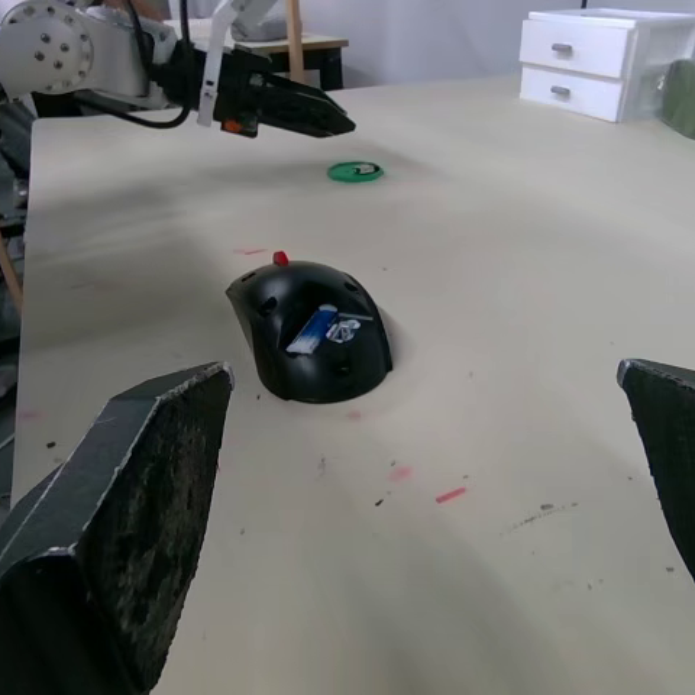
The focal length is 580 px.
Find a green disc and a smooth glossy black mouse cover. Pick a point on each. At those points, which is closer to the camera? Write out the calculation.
Green disc: at (351, 173), depth ≈ 49.9 cm
Smooth glossy black mouse cover: at (277, 300), depth ≈ 25.1 cm
Depths: 25.1 < 49.9
Answer: smooth glossy black mouse cover
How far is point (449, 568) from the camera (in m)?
0.17
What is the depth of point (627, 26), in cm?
64.5
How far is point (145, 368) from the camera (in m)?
0.26
